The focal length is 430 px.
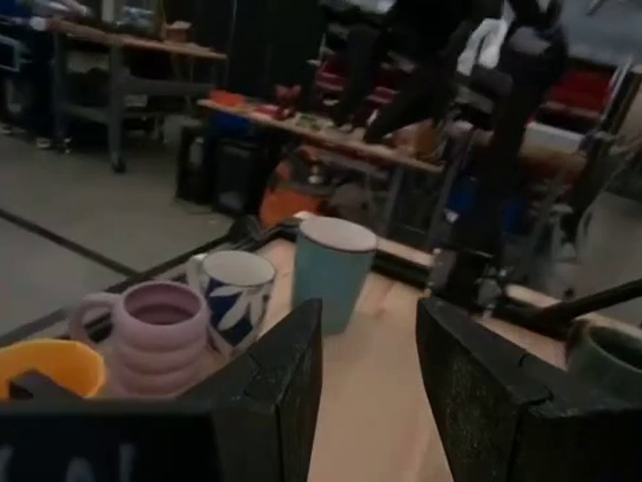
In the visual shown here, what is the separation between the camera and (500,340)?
0.079 meters

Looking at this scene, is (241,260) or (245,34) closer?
(241,260)

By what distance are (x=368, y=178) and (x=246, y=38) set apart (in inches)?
77.01

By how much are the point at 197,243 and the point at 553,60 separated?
8.029 ft

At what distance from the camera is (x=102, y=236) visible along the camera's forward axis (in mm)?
2564

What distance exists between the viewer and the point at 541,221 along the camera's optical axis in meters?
2.862

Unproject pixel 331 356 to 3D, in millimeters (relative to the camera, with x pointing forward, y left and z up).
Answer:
(482, -11, -129)

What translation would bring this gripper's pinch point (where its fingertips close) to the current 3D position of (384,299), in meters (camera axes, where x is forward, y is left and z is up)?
(0.615, -0.093, -0.078)

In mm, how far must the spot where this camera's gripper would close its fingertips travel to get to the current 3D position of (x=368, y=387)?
362

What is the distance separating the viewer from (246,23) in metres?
4.162

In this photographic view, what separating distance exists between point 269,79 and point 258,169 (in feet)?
4.921

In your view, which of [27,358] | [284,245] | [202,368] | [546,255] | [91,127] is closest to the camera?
[27,358]

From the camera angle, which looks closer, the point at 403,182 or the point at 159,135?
the point at 403,182

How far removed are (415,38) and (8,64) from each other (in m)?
4.399

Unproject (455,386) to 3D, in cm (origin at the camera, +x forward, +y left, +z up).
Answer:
(8.0, -2.5, -2.7)

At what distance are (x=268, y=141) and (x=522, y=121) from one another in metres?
2.812

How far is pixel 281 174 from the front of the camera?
2909mm

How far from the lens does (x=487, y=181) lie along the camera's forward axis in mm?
681

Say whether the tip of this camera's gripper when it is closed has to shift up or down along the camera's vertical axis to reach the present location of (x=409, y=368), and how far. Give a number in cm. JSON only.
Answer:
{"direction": "down", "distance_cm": 12.6}

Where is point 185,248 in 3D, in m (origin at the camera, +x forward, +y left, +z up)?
(2.640, 0.817, -0.045)

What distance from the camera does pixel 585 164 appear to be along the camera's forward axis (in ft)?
8.722

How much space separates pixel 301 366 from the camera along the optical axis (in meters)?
0.074

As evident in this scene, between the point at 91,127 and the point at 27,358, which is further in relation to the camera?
the point at 91,127

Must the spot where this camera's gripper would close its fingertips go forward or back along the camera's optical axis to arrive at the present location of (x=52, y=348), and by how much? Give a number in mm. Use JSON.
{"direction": "forward", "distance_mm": 230}

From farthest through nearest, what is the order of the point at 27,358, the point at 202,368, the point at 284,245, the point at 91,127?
1. the point at 91,127
2. the point at 284,245
3. the point at 202,368
4. the point at 27,358

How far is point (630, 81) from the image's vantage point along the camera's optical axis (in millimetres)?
3308

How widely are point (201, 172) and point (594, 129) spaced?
9.567 ft
